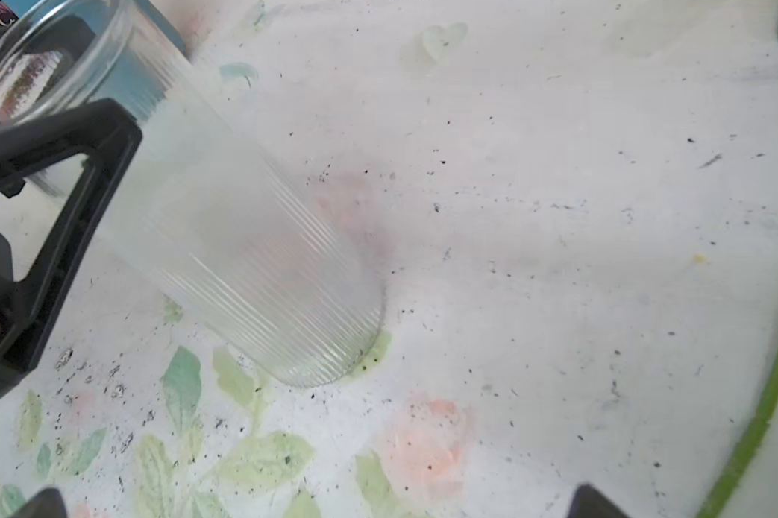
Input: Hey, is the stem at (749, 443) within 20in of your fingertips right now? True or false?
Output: true
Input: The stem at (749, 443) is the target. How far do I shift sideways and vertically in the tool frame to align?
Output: right: 6.5in, then down: 2.7in
